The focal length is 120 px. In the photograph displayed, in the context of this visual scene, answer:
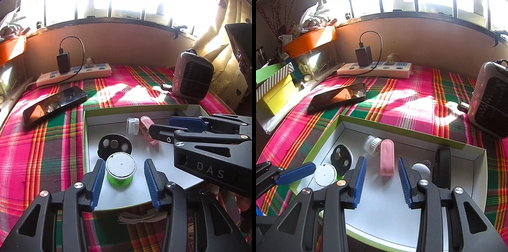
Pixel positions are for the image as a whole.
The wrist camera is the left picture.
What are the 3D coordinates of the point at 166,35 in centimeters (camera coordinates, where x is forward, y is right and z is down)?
(40.9, 18.6, -42.2)

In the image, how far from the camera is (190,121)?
139 millimetres

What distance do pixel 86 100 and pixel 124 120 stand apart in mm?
111

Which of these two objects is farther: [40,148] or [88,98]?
[88,98]

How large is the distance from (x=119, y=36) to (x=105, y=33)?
0.202 ft

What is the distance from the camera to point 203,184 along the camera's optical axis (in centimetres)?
12.5

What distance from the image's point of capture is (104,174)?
112mm

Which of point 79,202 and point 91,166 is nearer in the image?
point 79,202

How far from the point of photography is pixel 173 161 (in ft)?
0.560

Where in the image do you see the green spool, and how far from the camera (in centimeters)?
(121, 170), 12.1 centimeters

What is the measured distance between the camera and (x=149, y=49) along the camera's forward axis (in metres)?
0.459

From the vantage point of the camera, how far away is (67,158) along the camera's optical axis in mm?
159

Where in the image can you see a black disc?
(114,144)

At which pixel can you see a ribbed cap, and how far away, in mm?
(133,126), 182 mm

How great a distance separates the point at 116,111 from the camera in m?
0.197

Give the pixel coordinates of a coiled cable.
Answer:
(141, 217)

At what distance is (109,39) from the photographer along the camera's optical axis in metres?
0.403

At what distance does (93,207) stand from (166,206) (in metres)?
0.048

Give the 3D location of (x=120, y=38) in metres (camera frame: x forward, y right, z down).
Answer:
(0.407, -0.023, -0.373)

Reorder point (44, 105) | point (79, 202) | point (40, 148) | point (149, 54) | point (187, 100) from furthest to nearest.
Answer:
point (149, 54), point (187, 100), point (44, 105), point (40, 148), point (79, 202)

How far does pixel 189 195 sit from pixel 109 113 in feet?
0.545
